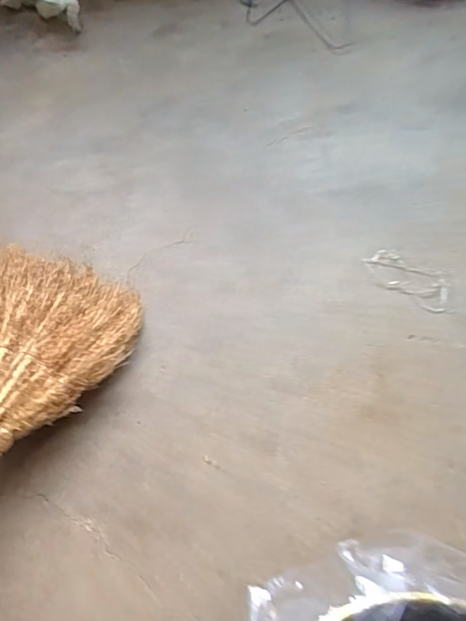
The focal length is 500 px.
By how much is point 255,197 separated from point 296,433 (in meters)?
0.43

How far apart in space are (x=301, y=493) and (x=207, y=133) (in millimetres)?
664

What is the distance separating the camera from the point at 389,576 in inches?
14.43

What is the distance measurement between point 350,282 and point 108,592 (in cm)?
55.9

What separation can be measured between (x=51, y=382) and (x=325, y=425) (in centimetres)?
36.5

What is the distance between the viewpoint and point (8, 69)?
3.324 ft

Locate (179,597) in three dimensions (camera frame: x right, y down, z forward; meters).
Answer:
(-0.062, 0.332, 0.541)

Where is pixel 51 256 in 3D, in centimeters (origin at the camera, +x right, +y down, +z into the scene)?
(-28.7, -8.3, 75.8)

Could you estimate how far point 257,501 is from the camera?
2.006 feet

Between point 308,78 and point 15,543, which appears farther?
point 308,78

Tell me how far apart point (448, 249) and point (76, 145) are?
25.83 inches

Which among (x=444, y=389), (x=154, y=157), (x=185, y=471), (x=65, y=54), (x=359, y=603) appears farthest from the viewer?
(x=65, y=54)

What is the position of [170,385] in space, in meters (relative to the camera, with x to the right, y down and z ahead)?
(-0.090, 0.107, 0.683)

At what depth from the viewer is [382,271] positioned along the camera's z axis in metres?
0.82

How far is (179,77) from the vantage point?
103.0cm

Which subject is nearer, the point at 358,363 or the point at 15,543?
the point at 15,543

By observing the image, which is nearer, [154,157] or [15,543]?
[15,543]

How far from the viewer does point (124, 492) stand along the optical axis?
1.963 feet

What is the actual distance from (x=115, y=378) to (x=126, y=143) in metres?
0.47

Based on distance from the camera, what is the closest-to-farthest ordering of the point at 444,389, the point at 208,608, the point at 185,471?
the point at 208,608
the point at 185,471
the point at 444,389

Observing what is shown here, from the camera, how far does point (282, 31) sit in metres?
1.11

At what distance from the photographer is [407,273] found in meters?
0.82

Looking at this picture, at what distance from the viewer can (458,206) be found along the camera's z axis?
891 mm
